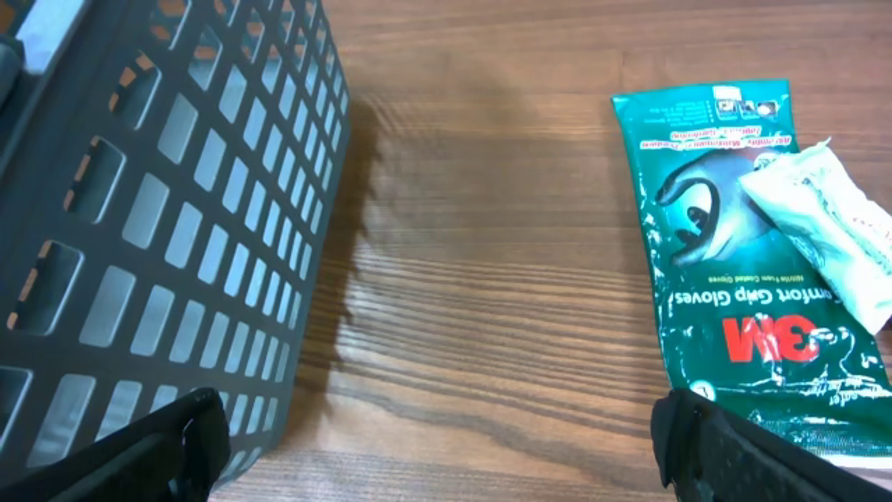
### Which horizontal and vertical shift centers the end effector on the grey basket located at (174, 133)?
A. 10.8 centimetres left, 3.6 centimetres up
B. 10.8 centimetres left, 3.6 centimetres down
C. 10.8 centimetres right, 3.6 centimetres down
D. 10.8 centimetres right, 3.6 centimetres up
A

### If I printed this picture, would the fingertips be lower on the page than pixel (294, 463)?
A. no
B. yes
A

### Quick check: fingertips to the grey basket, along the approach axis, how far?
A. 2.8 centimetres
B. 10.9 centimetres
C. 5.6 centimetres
B

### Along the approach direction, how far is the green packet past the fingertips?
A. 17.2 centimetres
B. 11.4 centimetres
A

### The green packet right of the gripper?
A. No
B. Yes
B

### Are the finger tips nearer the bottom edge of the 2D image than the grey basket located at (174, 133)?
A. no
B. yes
B

